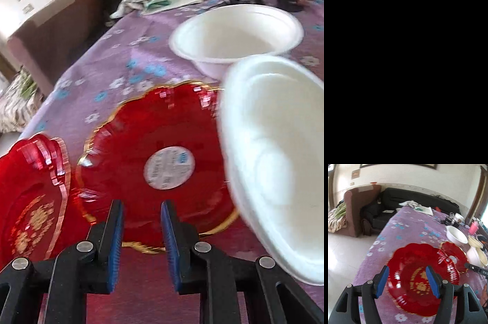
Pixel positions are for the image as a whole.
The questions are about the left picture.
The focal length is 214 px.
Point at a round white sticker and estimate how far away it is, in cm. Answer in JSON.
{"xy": [168, 167], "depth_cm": 19.1}
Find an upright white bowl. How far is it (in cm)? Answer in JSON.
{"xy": [237, 38], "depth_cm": 23.5}
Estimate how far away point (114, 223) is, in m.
0.09
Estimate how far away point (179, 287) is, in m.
0.06
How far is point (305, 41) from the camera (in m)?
0.20
